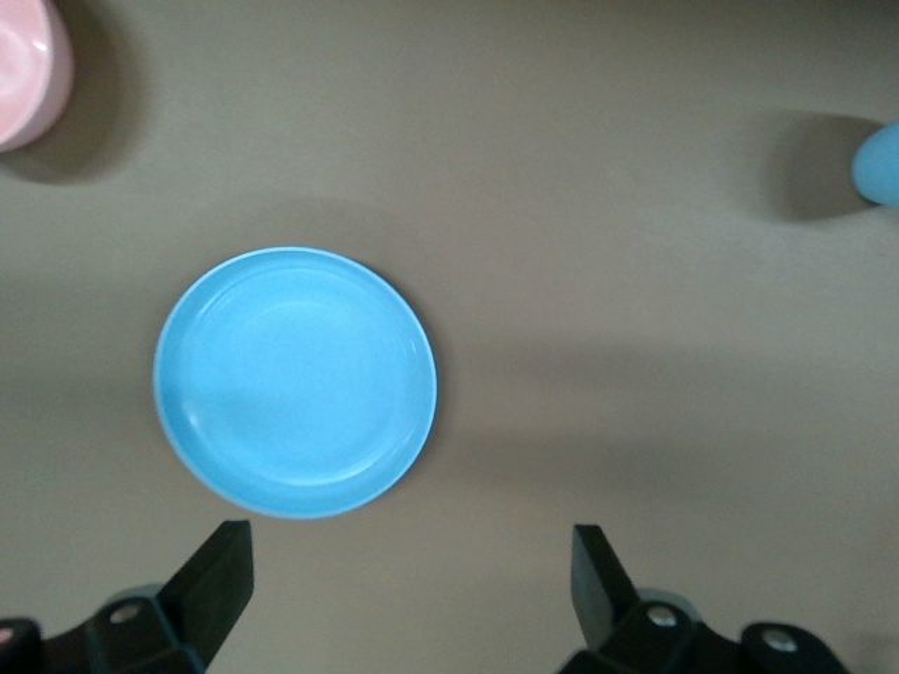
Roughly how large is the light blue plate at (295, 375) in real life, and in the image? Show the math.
Actual size ≈ 20.0 cm
Edge pixels: (155, 382), (436, 382)
Size in the image = 436 − 155 = 281 px
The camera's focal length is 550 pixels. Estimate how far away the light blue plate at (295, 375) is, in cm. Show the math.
Depth = focal length × actual size / size in the image = 550 × 20.0 / 281 = 39.1 cm
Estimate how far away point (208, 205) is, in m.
0.385
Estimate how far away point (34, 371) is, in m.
0.401
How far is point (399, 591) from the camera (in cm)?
44.3
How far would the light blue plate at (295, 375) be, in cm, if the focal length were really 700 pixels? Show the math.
Depth = focal length × actual size / size in the image = 700 × 20.0 / 281 = 49.8 cm
